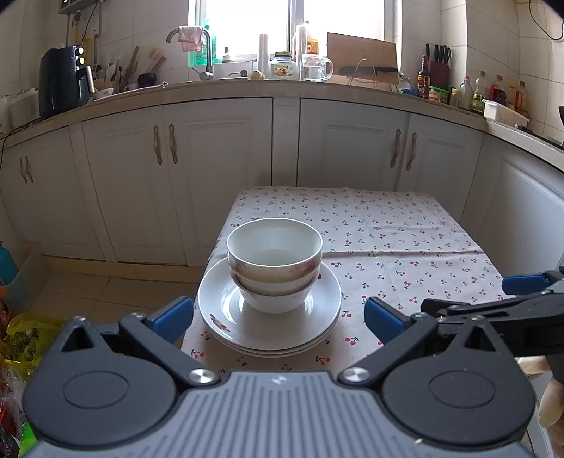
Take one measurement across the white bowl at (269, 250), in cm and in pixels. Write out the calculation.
Physical size ~ 10.8 cm
Edge pixels: (227, 250), (321, 250)
Size in pixels = 321 - 227 = 94 px
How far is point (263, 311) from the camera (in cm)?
30.4
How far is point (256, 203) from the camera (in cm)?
62.8
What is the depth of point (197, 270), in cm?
113.0
